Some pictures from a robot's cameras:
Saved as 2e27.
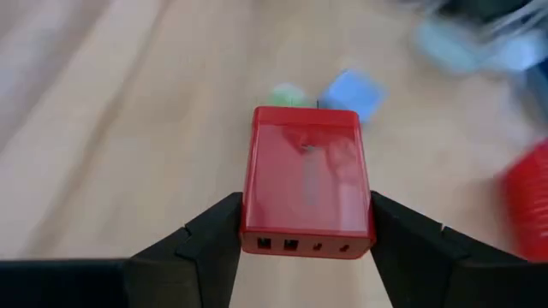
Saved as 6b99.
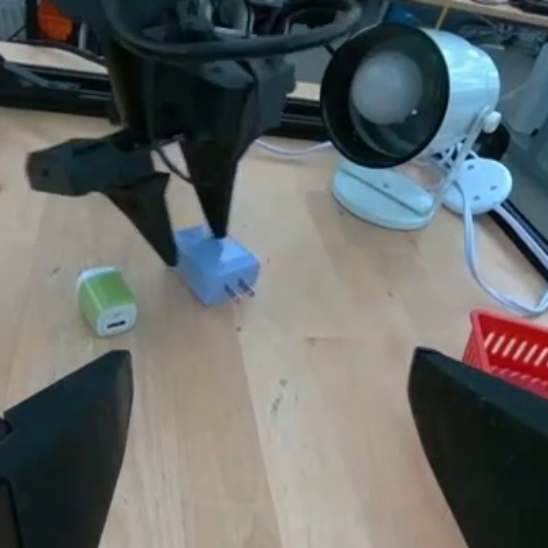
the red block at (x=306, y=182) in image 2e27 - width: 4 cm
